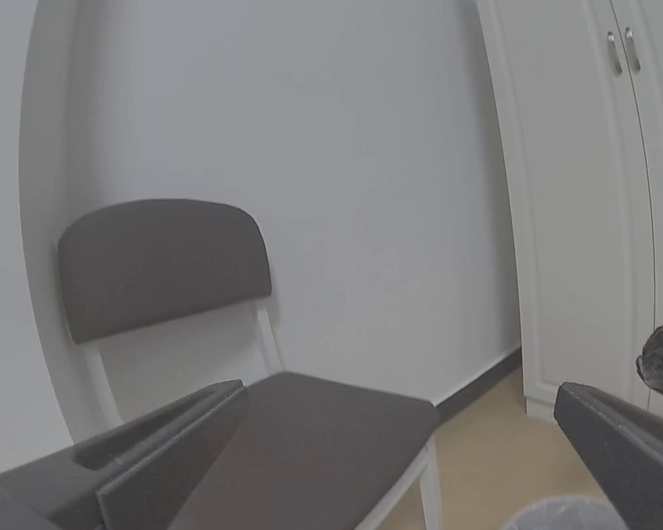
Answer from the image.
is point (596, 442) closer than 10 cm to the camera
Yes
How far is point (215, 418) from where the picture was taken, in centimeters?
Around 8.7 cm
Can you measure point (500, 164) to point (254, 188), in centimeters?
Around 98.2 cm
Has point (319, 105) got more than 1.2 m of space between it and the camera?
No
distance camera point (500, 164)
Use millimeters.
Around 1198 mm
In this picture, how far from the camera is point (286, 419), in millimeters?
Around 524 mm
